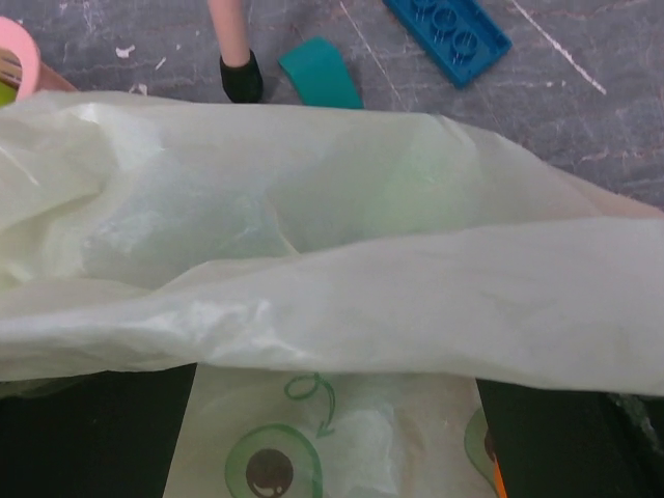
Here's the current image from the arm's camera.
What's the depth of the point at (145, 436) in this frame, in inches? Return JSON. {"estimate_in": 4.1}
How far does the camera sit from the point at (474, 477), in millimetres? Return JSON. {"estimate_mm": 205}
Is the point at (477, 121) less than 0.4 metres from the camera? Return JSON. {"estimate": true}
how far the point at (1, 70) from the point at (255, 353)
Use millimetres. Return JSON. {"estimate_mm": 186}
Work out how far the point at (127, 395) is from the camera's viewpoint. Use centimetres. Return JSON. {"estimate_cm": 9.6}
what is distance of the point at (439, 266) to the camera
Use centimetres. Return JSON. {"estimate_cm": 7.3}
